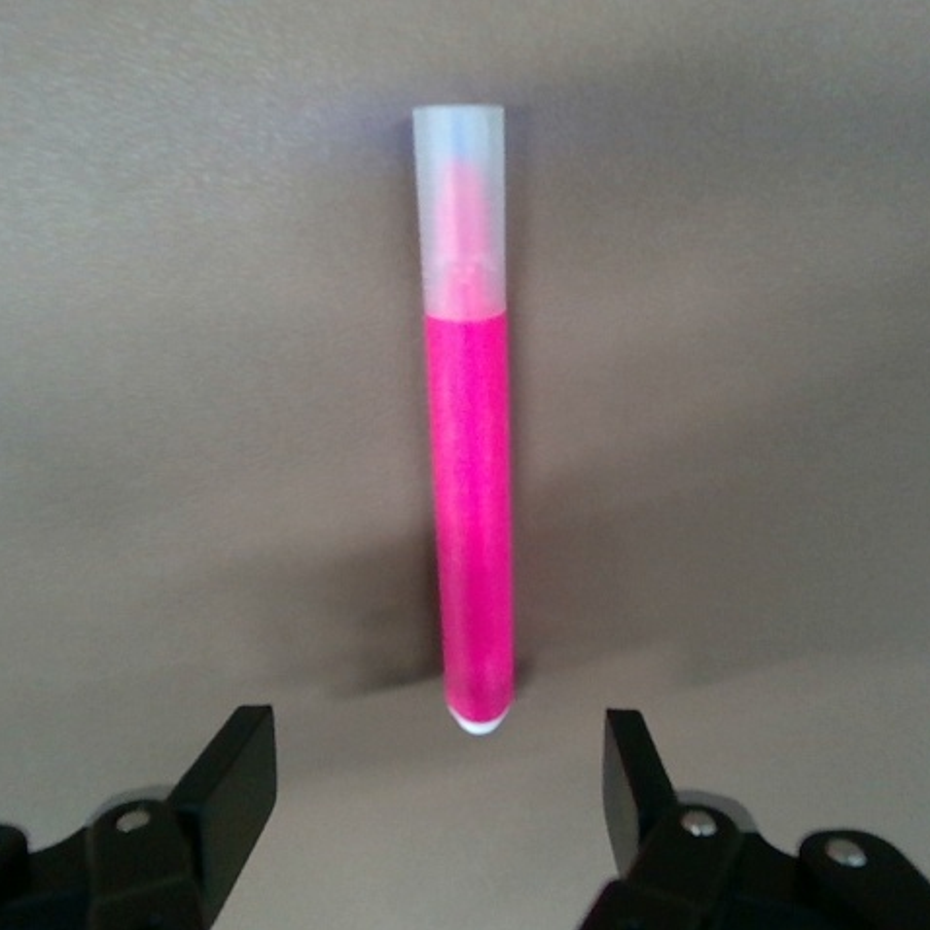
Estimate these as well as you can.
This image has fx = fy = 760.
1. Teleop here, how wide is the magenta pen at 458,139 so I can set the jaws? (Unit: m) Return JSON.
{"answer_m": 0.015}
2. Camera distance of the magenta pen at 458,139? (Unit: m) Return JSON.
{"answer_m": 0.128}
